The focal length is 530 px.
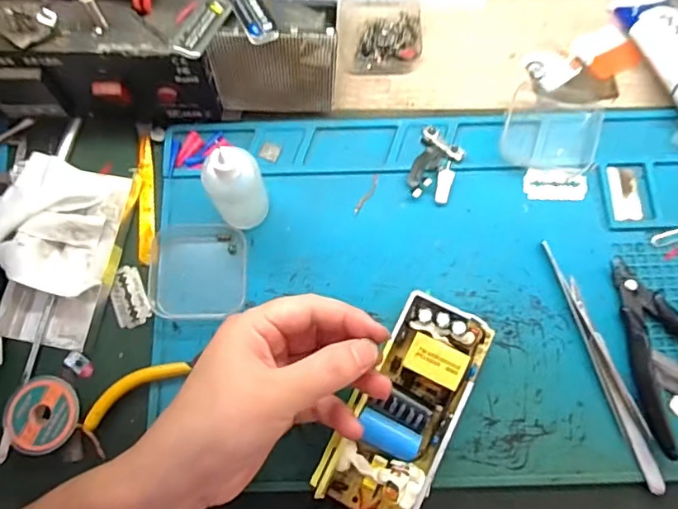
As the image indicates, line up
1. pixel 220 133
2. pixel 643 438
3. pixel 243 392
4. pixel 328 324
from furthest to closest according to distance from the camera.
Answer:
pixel 220 133 → pixel 643 438 → pixel 328 324 → pixel 243 392

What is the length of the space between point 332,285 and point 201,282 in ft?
0.289

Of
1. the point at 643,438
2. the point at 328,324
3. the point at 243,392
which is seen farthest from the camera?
the point at 643,438

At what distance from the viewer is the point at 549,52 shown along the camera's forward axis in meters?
0.414

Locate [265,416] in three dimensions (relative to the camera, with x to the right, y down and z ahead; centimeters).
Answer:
(-3.4, 7.5, 24.6)

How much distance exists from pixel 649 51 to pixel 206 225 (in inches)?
13.72

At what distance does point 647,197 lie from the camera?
0.380 metres

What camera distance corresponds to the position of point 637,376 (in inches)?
13.40

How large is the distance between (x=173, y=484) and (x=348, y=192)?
0.218 meters

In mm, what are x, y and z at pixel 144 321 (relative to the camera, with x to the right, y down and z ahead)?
(-131, 45, 353)

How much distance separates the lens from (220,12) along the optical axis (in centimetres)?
31.2

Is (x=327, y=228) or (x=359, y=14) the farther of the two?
(x=359, y=14)

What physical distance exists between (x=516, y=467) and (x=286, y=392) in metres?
0.168

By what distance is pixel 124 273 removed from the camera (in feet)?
1.186

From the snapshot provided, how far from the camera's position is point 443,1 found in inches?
16.72

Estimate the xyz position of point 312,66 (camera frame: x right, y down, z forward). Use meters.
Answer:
(-0.017, -0.122, 0.347)

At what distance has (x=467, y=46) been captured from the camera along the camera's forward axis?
41.7cm

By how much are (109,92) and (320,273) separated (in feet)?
0.593

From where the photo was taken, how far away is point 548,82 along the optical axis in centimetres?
40.7

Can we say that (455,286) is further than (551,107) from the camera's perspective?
No

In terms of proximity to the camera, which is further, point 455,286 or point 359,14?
point 359,14

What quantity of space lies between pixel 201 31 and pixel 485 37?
0.229 meters

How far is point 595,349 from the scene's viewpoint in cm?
35.1
